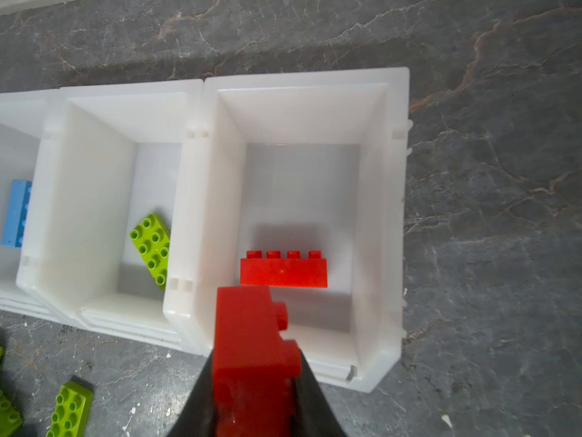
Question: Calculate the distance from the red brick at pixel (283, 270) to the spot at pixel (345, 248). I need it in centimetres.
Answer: Around 5.8 cm, point to point.

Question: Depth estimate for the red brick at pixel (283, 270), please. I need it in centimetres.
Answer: Around 17.5 cm.

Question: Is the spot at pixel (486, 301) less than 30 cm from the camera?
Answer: yes

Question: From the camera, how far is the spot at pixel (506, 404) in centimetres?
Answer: Maybe 19.2 cm.

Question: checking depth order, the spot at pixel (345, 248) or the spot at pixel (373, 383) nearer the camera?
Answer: Going with the spot at pixel (373, 383).

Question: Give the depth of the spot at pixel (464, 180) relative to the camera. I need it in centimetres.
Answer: Around 20.9 cm.

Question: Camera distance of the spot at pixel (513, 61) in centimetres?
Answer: 21.6 cm, roughly.

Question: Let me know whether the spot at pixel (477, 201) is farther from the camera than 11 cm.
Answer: yes

